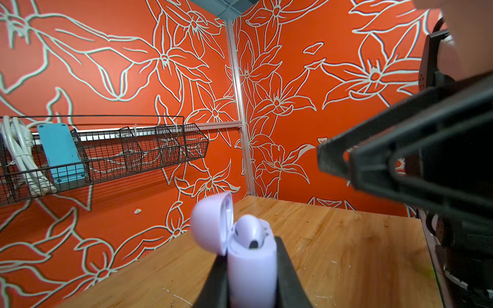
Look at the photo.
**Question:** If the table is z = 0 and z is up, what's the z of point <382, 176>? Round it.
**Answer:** Its height is 0.30 meters.

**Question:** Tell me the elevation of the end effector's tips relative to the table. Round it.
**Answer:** The tips are 0.27 meters up.

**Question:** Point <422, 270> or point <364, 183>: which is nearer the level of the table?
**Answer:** Point <422, 270> is lower.

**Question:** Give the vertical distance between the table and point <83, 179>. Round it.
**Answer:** It's 0.28 meters up.

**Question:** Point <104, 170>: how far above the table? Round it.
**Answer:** Its height is 0.28 meters.

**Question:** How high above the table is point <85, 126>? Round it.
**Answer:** Its height is 0.41 meters.

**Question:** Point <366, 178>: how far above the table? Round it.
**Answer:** It's 0.30 meters up.

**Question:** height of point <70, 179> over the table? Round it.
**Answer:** It's 0.29 meters up.

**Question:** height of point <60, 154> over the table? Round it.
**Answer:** Its height is 0.34 meters.

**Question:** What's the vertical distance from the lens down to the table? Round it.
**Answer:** It's 0.32 meters up.

